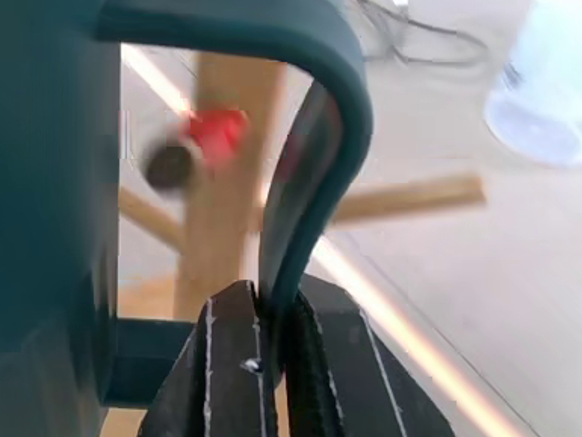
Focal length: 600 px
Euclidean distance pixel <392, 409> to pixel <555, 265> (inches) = 13.6
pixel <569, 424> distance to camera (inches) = 11.9
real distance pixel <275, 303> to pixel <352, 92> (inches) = 1.2
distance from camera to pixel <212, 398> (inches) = 2.6
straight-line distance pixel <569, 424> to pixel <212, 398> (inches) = 11.3
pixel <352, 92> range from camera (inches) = 2.6
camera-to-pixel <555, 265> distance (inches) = 15.0
